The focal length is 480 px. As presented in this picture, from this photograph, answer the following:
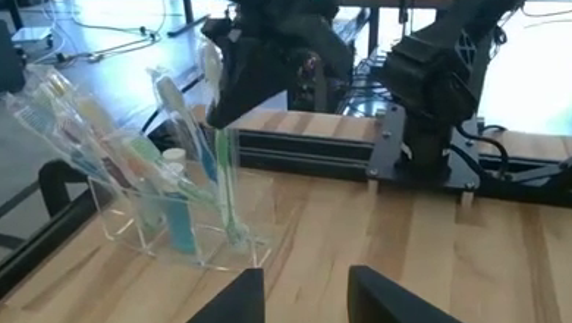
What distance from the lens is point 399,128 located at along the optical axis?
0.646 m

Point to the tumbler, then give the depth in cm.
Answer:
(185,215), 45.1 cm

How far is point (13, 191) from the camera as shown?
7.198 ft

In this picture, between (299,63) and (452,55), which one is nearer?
(299,63)

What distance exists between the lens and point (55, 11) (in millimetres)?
4638

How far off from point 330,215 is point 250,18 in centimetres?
23.7

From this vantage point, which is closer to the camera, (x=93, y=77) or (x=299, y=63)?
(x=299, y=63)

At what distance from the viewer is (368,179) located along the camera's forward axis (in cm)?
57.2

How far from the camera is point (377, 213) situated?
1.742 ft

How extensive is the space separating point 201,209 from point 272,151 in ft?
0.714

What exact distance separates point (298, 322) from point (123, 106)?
2851 millimetres

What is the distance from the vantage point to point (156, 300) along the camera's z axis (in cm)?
42.6

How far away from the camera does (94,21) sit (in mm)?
4562

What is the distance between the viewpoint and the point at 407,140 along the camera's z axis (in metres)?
0.562

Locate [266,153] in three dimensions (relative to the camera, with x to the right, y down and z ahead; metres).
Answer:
(-0.027, -0.010, 0.639)

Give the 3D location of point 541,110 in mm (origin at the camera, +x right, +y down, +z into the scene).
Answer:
(1392, -272, 2659)

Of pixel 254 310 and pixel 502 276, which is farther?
pixel 502 276

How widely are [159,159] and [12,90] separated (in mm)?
3407
